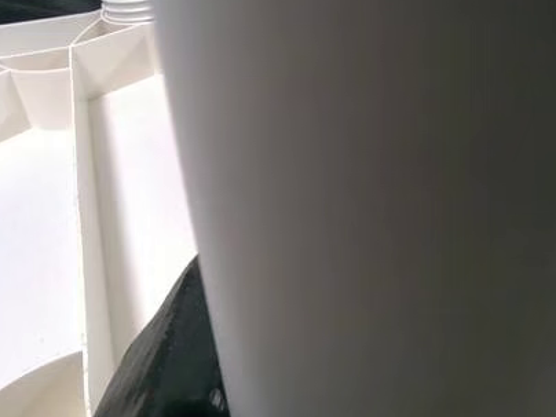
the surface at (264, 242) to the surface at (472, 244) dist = 0.9in
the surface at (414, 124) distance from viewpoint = 1.9in
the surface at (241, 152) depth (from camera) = 2.3in
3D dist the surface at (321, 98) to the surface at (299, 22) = 0.3in
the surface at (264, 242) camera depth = 2.5in
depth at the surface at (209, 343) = 2.7in
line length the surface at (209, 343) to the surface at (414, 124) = 1.4in
